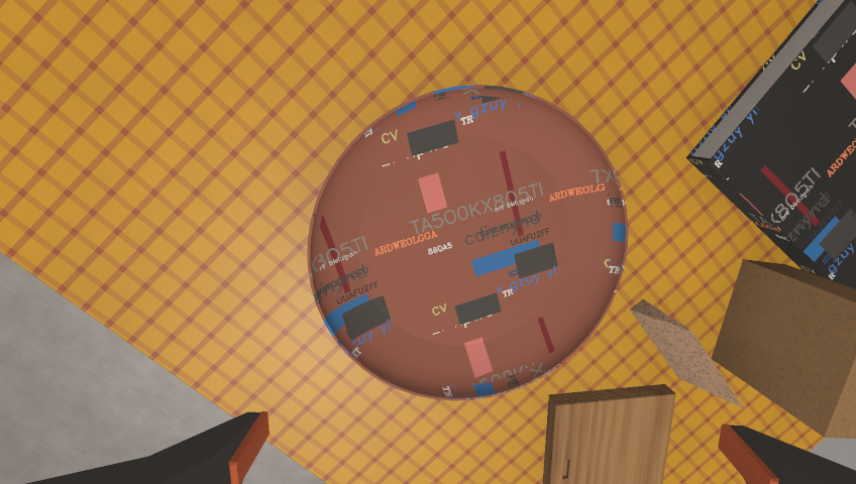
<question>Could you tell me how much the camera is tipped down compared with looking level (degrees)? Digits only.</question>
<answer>73</answer>
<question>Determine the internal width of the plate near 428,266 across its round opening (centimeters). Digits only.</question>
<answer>19.4</answer>
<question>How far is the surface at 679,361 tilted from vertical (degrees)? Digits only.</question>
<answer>13</answer>
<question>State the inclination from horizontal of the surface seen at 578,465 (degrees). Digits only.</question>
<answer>0</answer>
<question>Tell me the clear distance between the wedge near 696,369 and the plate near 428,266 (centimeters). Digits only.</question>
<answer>3.4</answer>
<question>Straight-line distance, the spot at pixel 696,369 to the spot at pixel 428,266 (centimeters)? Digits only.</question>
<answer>19.7</answer>
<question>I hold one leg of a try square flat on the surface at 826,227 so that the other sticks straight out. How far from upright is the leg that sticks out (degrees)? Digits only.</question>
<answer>0</answer>
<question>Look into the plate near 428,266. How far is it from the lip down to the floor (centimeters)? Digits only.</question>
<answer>2.1</answer>
